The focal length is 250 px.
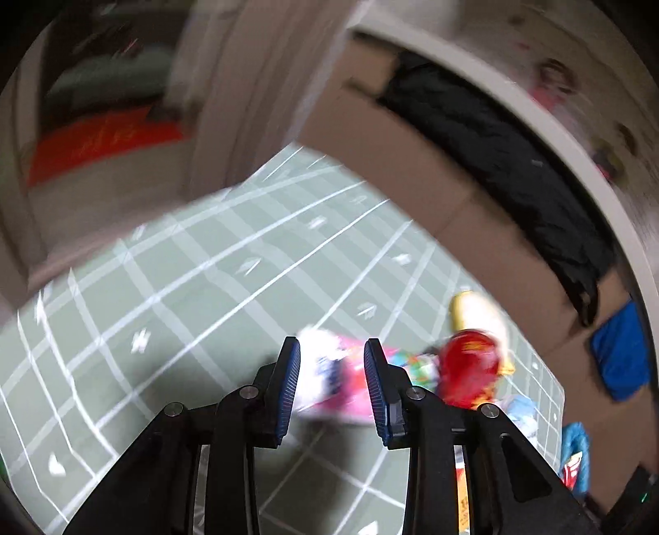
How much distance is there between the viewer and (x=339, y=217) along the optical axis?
0.275 meters

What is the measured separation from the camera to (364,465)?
0.128 metres

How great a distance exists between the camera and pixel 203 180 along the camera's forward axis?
23.99 inches

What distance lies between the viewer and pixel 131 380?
9.9 centimetres

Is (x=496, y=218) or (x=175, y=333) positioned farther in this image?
(x=496, y=218)

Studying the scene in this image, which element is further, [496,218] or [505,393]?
[496,218]

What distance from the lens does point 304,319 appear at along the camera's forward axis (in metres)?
0.177

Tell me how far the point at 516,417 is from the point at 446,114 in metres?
0.547

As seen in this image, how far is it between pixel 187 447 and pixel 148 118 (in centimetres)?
163.6

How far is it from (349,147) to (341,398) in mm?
630

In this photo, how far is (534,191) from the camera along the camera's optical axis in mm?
360

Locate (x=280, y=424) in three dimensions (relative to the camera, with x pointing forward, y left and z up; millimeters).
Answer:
(68, 15, -45)

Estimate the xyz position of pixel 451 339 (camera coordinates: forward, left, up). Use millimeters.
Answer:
(181, -96, -49)

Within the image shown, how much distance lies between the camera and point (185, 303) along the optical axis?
0.143m

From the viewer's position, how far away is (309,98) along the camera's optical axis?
57.5 centimetres

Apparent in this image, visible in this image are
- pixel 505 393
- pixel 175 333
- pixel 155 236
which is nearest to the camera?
pixel 175 333

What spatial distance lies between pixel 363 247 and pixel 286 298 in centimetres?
11.3

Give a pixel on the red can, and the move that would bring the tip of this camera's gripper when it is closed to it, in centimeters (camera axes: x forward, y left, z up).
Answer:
[469, 370], offset (1.9, -9.7, -3.0)
